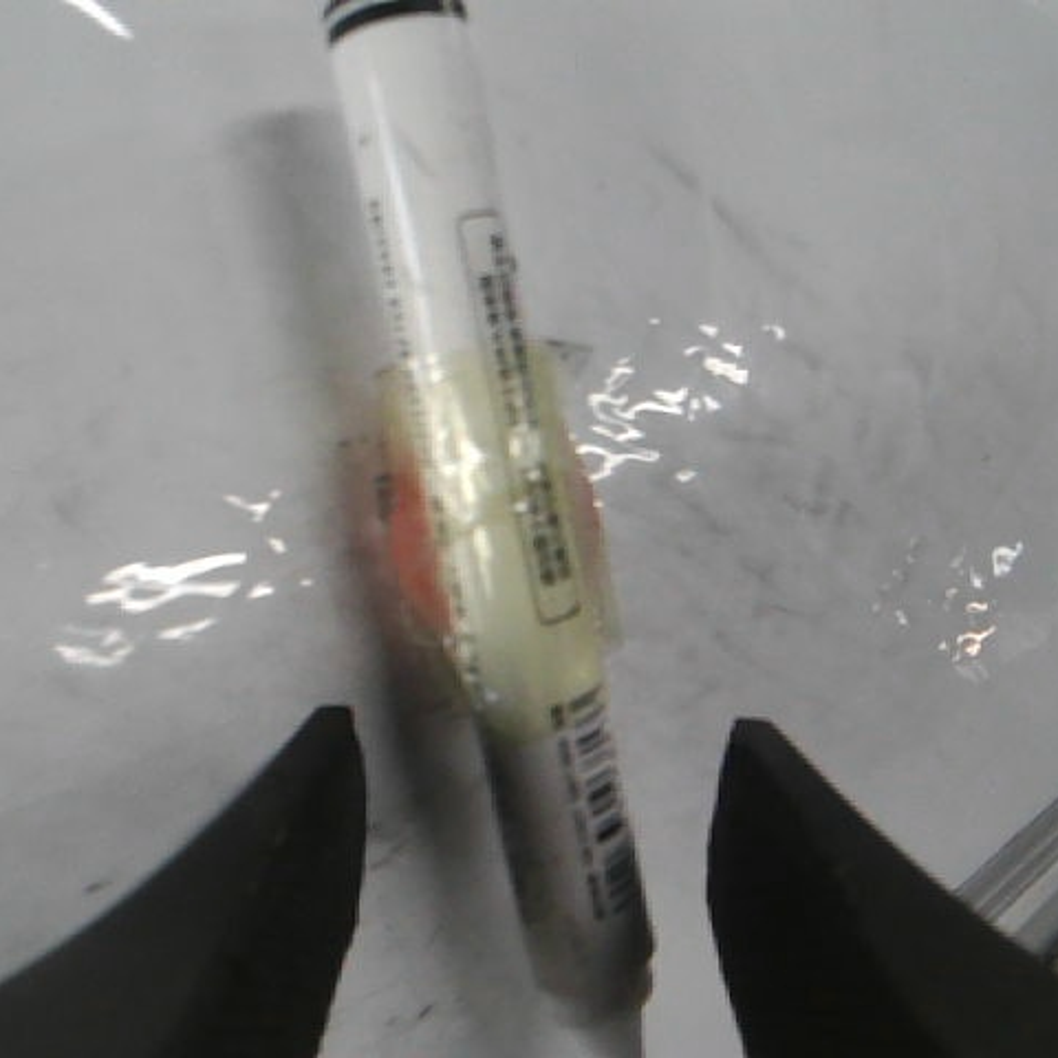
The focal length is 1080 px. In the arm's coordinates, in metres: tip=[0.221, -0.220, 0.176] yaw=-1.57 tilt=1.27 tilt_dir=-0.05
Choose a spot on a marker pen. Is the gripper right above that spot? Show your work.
Marker pen: pixel (477, 508)
Where the gripper would land: (537, 794)
Gap right in the image ≈ -0.012 m
Gap up in the image ≈ 0.013 m
Image right, in the arm's axes = (cos(yaw), sin(yaw)) = (cos(-1.57), sin(-1.57)) = (0.001, -1.000)
Image up, in the arm's axes = (-sin(yaw), cos(yaw)) = (1.000, 0.001)
Move = gap right × image right + gap up × image up = -0.012 × (0.001, -1.000) + 0.013 × (1.000, 0.001) = (0.013, 0.012) m
New position = tip + move = (0.221, -0.220) + (0.013, 0.012) = (0.234, -0.208) m
Length of the move = √(0.013² + 0.012²) = 0.018 m
Lined up (within 0.02 m)? 0.018 < 0.02, so yes
